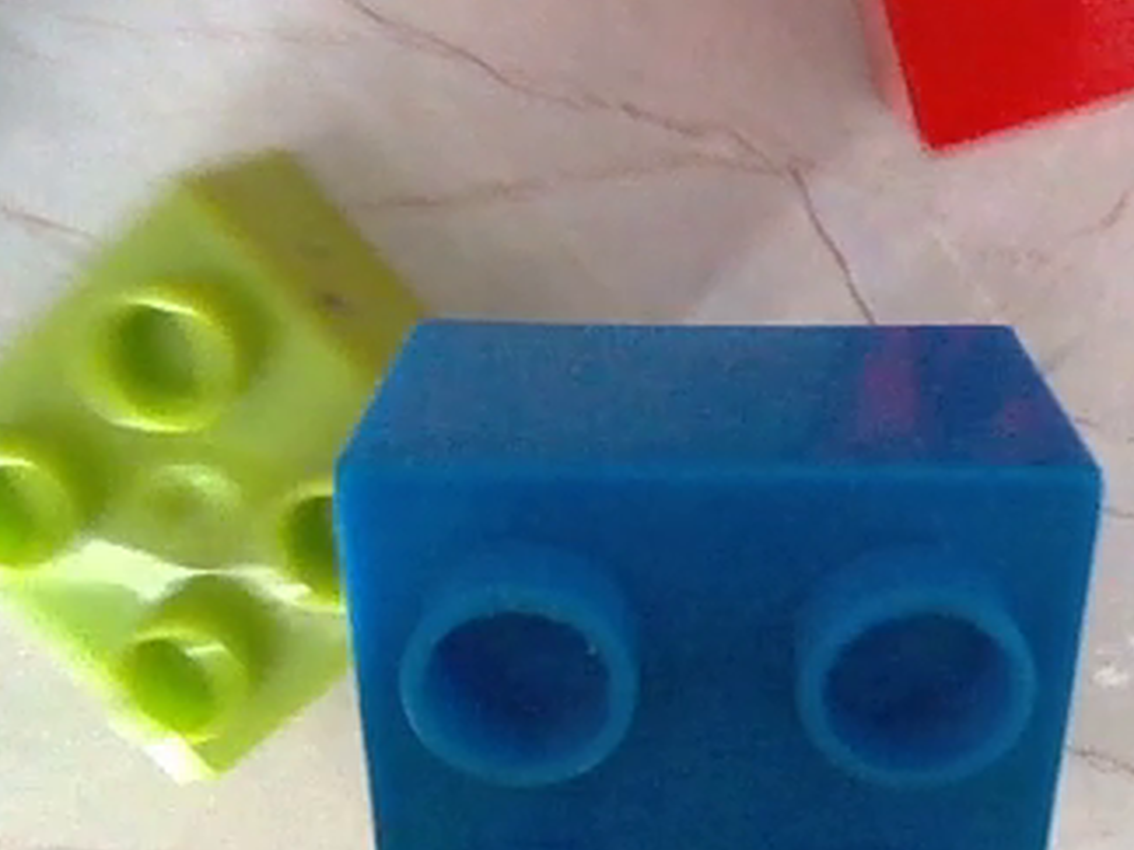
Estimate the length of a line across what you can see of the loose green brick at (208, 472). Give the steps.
Real size ≈ 3.6 cm
Edge pixels: (43, 638), (402, 279)
Size in the image = sqrt((402 - 43)^2 + (638 - 279)^2) = 508 px
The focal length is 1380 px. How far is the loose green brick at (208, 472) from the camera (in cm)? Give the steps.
Depth = focal length * real size / size in the image = 1380 * 3.6 / 508 = 9.8 cm
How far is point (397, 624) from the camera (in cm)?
6.1
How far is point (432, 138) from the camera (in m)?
0.102
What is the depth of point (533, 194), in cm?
10.3
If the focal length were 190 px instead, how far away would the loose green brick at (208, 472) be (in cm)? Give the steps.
Depth = focal length * real size / size in the image = 190 * 3.6 / 508 = 1.3 cm
